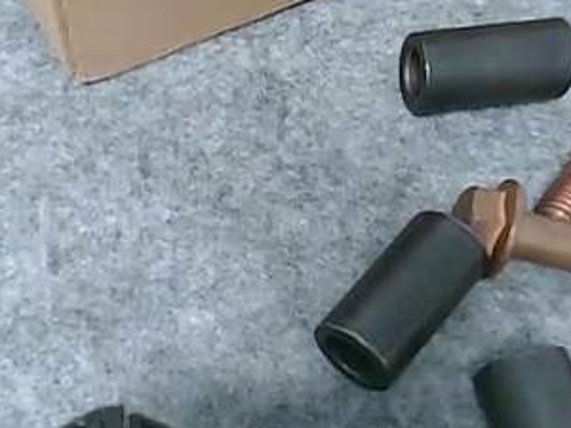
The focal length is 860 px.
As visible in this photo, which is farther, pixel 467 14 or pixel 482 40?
pixel 467 14

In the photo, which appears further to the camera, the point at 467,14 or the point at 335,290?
the point at 467,14

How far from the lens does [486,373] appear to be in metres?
0.166

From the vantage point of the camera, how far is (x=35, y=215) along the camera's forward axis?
185 mm

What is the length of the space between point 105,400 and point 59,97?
76 millimetres

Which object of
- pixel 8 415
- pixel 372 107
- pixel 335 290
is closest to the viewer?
pixel 8 415

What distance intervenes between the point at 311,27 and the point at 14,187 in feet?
0.273

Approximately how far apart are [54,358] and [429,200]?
0.089m

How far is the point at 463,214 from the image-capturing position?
180mm

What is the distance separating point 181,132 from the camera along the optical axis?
0.655ft

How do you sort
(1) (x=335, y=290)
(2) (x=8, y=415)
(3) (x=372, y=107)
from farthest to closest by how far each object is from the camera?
(3) (x=372, y=107)
(1) (x=335, y=290)
(2) (x=8, y=415)

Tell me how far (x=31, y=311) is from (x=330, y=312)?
0.062 meters

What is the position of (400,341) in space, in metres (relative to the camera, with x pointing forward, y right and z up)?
(0.163, 0.021, -0.024)

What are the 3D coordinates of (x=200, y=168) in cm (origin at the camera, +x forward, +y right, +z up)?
(19.5, -1.9, 1.0)

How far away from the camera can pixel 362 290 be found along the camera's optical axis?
16.7 cm

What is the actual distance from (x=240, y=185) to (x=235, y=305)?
0.030m

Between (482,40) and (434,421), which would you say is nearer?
(434,421)

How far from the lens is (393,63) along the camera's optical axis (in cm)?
21.5

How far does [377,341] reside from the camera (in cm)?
16.1

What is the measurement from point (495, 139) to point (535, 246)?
0.111 ft

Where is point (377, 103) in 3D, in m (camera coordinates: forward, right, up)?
(0.209, 0.021, 0.026)

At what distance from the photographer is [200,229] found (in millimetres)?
187

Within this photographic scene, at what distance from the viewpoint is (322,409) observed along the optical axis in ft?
0.558
